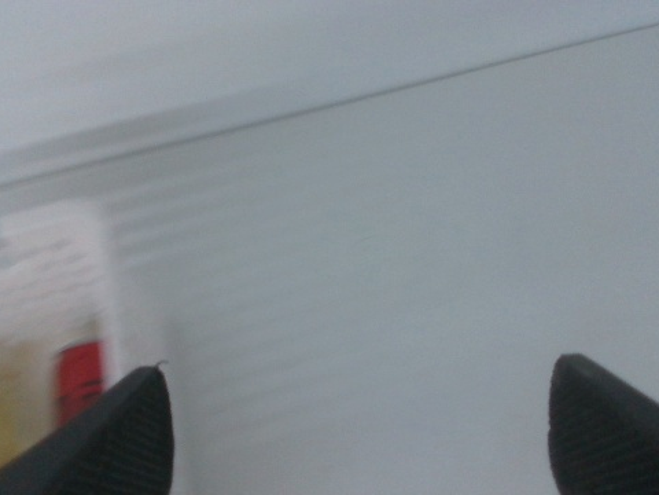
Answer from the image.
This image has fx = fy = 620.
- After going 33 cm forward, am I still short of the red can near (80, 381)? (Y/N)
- N
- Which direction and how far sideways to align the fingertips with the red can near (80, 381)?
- 16.5 cm left
